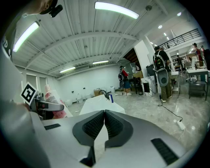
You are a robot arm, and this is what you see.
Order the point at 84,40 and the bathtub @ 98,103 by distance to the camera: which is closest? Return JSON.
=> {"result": "bathtub @ 98,103"}
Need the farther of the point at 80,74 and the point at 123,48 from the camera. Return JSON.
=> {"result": "point at 80,74"}
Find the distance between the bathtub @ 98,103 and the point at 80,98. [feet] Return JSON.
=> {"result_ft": 10.4}
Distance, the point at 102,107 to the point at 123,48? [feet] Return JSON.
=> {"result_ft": 12.4}
